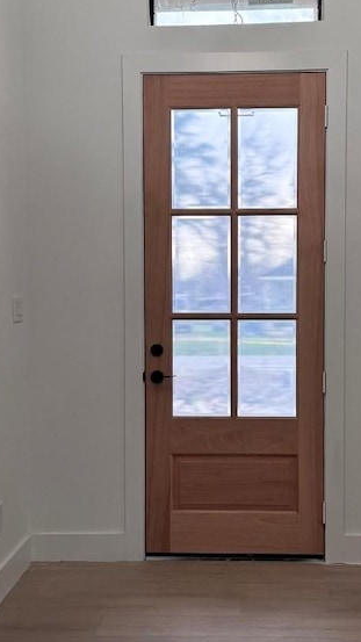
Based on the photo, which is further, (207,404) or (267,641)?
(207,404)

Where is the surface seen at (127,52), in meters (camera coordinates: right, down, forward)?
(-0.25, -1.25, 4.07)

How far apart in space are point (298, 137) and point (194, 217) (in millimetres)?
615

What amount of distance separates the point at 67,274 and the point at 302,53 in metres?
1.50

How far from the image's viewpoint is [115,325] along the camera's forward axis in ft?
13.5

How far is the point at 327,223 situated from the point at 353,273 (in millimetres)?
262

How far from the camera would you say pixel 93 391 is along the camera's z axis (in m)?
4.13

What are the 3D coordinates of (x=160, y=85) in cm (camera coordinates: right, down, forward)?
(-9, -110, 407)

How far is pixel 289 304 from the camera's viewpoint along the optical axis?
4073 millimetres

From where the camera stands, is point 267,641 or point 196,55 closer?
point 267,641

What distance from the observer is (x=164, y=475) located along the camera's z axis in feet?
13.5

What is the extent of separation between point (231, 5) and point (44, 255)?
1.48 m

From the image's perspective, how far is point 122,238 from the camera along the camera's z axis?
410cm

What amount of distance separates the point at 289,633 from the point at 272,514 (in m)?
0.92

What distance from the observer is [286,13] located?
407 cm

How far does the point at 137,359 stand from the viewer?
4104 mm

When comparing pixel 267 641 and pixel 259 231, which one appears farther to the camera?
pixel 259 231

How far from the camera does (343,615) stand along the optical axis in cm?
336

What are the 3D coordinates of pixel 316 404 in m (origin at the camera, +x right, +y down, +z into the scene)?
(0.64, 0.40, 4.04)

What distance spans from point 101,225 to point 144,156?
39 centimetres

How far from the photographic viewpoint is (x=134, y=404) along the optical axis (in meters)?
4.11
